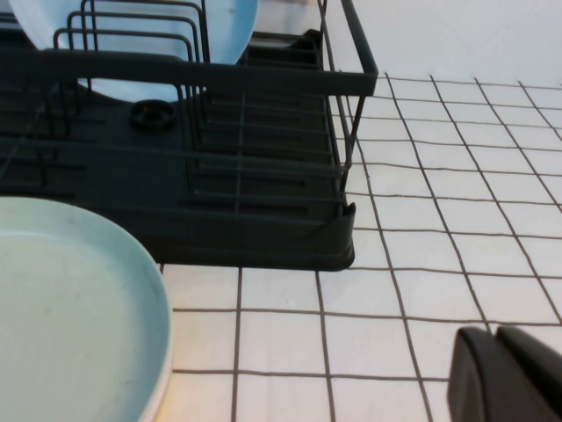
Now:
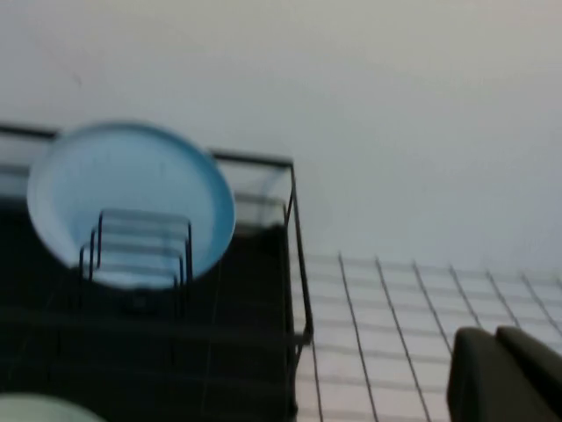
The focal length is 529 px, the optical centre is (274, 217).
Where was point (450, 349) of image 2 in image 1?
[529, 163]
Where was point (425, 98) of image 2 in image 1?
out of view
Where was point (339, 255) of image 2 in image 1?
[386, 76]
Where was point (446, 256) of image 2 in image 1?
[515, 72]
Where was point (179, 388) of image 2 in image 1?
[206, 197]
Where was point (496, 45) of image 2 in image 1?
out of view
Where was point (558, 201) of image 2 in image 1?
out of view
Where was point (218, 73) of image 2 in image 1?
out of view
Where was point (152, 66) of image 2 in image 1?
out of view
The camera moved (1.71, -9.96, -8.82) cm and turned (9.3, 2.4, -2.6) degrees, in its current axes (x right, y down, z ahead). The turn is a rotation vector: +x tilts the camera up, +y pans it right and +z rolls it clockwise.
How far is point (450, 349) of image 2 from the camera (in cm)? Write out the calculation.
Same point in image 1: (529, 163)
Lens distortion: small
Without the rotation = (529, 163) rotated by (-9.3, -2.4, 2.6) degrees = (502, 260)
Disparity in y = 260 − 349 = -89 px
Pixels from centre = 260 − 217 = 43 px
Depth = (focal length × move down − pixels from centre × move ahead) ÷ disparity = (529 × (-9.96) − 43 × (-8.82)) ÷ (-89) = (-5268.84 − (-379.26)) ÷ (-89) = -4889.58 ÷ (-89) = 54.9 cm
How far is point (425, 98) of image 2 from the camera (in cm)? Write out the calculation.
Same point in image 1: out of view, so can't triangulate
Depth by eye ≈ 57.8 cm
